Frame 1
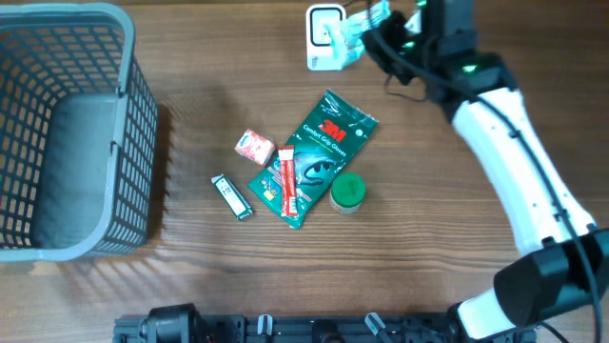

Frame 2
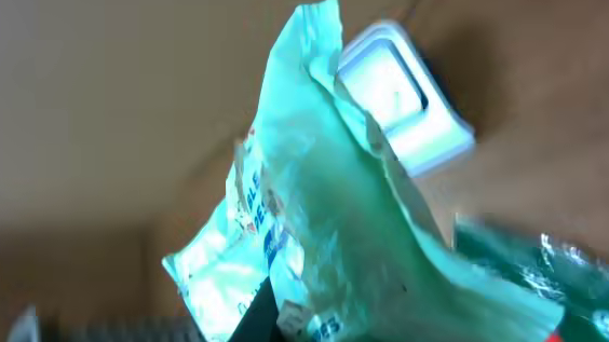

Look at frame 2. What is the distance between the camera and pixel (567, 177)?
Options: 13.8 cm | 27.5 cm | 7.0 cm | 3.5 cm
27.5 cm
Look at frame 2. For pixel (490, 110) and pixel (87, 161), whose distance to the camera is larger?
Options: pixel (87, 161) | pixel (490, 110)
pixel (87, 161)
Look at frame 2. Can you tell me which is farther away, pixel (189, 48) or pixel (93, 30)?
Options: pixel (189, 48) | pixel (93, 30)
pixel (189, 48)
